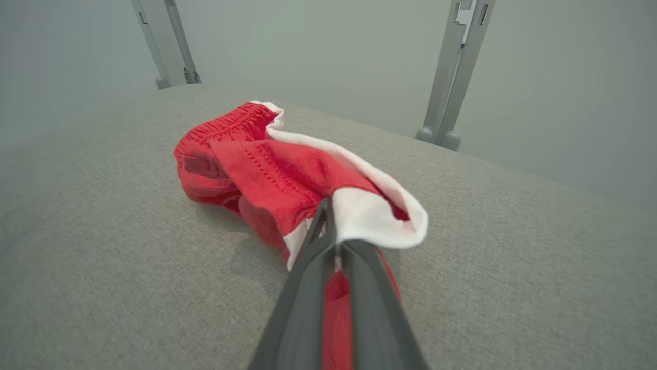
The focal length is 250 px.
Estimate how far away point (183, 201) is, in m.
0.245
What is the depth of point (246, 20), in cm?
77.1
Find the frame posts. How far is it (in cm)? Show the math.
Location: (451, 77)
Opposite edges: (437, 65), (471, 74)
Size in pixels = √((471 - 437)² + (74 - 65)²) = 35 px
Physical size ≈ 7.3 cm
Depth = focal length × physical size / size in pixels = 250 × 7.3 / 35 = 52.1 cm
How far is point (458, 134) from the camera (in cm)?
61.6
